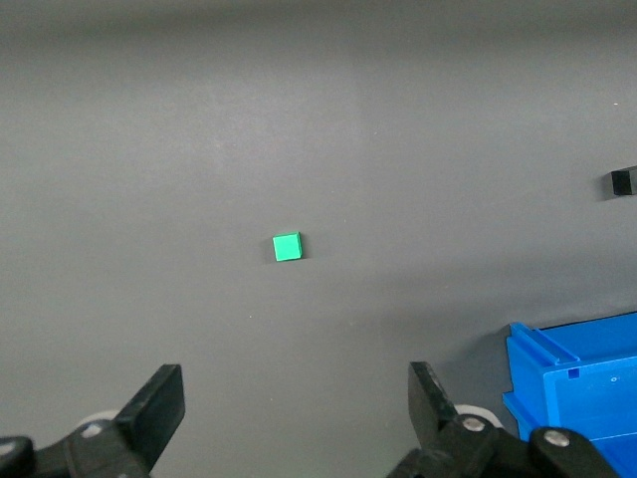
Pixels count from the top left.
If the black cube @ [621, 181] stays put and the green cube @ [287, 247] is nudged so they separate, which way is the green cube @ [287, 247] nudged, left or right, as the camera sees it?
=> left
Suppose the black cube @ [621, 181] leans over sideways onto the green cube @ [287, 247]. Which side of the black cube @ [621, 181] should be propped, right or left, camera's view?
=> left
